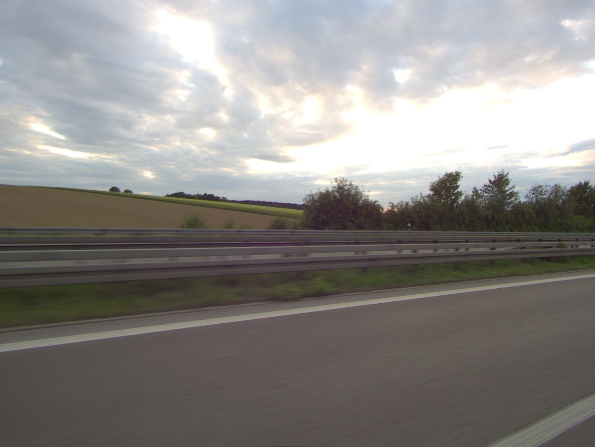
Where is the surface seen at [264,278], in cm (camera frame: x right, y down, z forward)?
(-76, 121, 838)

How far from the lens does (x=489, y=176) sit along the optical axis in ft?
168

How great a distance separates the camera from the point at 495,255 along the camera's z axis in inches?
495

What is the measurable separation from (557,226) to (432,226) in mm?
30348

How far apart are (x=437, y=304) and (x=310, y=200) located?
27829 mm

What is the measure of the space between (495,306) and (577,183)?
249 feet

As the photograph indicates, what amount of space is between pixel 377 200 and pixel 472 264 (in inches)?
985

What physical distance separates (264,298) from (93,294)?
3.03 meters

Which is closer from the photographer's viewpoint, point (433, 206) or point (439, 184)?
point (433, 206)

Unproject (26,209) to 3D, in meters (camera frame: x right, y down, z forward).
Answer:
(-42.54, -2.03, 56.62)

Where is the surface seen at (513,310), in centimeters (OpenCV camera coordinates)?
(382, 148, 656)

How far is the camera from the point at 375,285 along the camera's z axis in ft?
28.3

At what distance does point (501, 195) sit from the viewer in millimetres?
49896

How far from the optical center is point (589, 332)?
5342 millimetres

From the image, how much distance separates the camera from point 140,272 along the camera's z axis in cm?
650

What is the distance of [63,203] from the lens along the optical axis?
7289cm

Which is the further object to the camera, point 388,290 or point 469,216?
point 469,216

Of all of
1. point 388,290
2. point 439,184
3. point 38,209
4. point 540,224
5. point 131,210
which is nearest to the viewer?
point 388,290

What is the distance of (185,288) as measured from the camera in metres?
7.19

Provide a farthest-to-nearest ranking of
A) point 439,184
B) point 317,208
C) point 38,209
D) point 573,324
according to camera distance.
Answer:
point 38,209 > point 439,184 > point 317,208 > point 573,324

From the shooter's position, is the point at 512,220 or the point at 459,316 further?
the point at 512,220

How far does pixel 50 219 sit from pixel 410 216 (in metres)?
46.7

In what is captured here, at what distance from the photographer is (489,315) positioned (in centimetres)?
610
